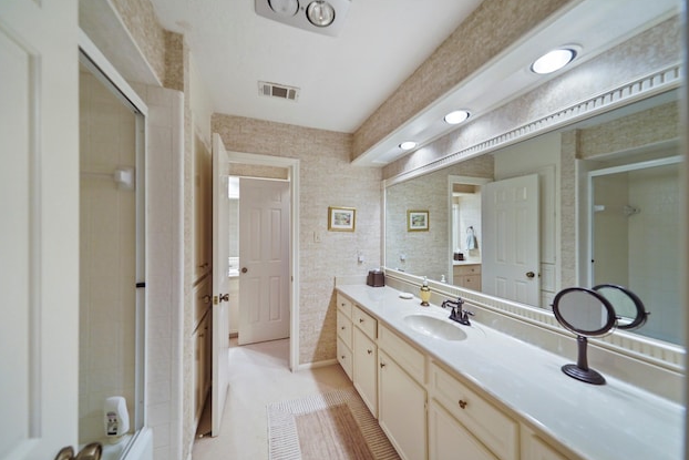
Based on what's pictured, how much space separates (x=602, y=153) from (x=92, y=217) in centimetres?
225

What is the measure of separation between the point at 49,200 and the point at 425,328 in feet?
5.96

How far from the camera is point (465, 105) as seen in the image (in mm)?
1432

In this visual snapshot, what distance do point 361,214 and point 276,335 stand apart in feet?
6.34

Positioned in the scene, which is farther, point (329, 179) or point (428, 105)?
point (329, 179)

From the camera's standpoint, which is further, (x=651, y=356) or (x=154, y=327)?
(x=154, y=327)

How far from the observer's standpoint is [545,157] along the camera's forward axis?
4.11 feet

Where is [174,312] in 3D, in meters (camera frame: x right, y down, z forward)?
(-0.87, 0.42, 1.27)

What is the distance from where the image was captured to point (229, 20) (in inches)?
48.6

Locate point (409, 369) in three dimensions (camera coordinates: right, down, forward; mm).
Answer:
(350, 757, 1360)

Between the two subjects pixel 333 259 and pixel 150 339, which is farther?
pixel 333 259

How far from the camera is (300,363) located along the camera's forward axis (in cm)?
247

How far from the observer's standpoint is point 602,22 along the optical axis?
0.85 meters

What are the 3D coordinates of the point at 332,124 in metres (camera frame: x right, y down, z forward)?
(-0.12, -1.03, 2.42)

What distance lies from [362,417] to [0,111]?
2.24 m

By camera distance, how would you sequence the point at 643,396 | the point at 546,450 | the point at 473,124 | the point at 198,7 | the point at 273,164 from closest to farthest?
1. the point at 546,450
2. the point at 643,396
3. the point at 198,7
4. the point at 473,124
5. the point at 273,164

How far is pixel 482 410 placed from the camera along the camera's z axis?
0.93 m

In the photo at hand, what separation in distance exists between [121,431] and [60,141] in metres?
1.26

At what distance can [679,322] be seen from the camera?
846mm

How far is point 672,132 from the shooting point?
33.5 inches

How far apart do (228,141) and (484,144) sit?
205 cm

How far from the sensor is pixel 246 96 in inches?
76.1

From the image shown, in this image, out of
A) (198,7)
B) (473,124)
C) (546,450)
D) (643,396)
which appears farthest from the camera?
(473,124)
